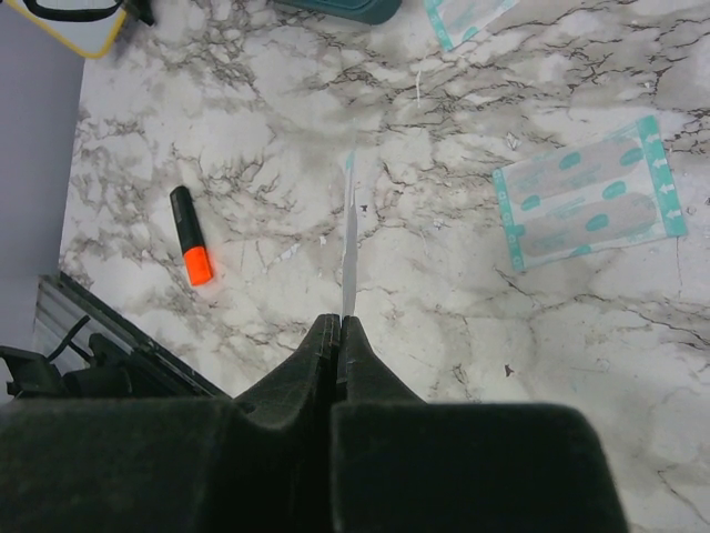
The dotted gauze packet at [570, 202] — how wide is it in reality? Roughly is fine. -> 0.06m wide.
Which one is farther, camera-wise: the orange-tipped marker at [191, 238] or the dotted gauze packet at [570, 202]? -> The orange-tipped marker is further.
